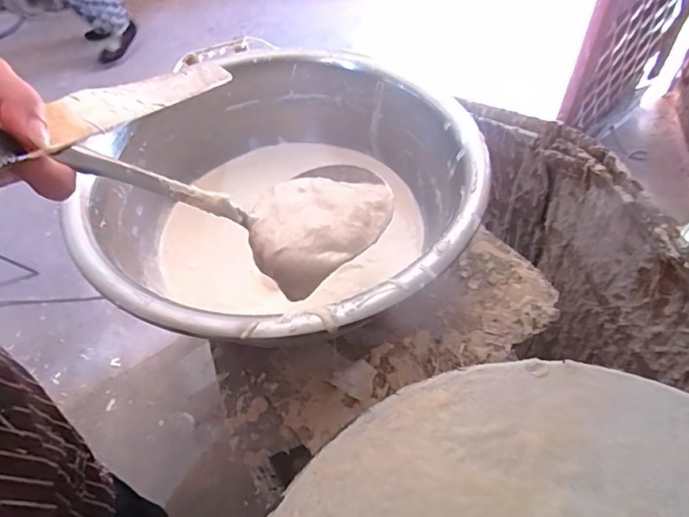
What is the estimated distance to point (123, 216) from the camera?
68.6cm

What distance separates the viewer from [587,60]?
1.260 metres

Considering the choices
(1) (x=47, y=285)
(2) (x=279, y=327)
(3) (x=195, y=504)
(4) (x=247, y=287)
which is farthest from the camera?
(1) (x=47, y=285)

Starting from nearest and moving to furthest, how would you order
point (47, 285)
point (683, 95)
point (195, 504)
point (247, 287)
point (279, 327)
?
point (279, 327), point (247, 287), point (195, 504), point (47, 285), point (683, 95)

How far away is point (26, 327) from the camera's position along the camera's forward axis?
1.383 meters

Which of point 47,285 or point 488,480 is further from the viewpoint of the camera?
point 47,285

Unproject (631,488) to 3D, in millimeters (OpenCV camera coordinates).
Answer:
(164, 131, 288)

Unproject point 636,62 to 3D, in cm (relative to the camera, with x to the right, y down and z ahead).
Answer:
(94.9, -63.9, 164.5)

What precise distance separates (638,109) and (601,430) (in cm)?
193.9

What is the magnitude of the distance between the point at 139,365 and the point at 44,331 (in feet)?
1.017

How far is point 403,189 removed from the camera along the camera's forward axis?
0.787 m

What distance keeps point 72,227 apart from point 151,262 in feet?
0.567

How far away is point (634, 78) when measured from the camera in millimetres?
1738

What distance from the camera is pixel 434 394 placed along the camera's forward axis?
0.331m

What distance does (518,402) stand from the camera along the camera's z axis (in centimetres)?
32.5

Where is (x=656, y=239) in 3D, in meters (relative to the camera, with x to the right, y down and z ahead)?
(0.383, -0.024, 0.622)

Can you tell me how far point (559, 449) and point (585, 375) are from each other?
5.7cm

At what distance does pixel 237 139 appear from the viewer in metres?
0.843

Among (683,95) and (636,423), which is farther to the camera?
(683,95)

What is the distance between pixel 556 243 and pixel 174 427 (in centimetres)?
95.3

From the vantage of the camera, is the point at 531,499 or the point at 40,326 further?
the point at 40,326

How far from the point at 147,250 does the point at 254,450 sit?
0.318 meters

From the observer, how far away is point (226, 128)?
82.6 centimetres
